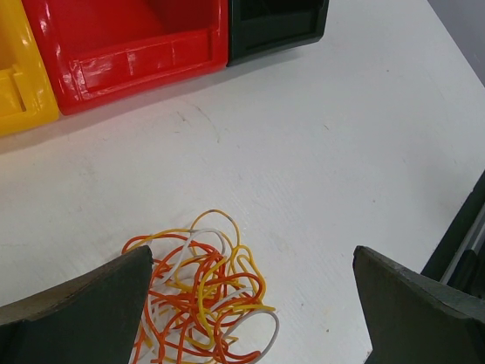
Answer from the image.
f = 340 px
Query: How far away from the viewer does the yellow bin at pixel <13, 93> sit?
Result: 16cm
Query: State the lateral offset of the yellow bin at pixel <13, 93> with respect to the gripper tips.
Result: left: 11cm
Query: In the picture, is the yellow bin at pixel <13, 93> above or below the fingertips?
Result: above
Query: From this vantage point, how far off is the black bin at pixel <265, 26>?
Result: 26cm
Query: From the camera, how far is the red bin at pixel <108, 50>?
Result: 18cm
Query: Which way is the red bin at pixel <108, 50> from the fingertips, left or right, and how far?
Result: left: 8cm
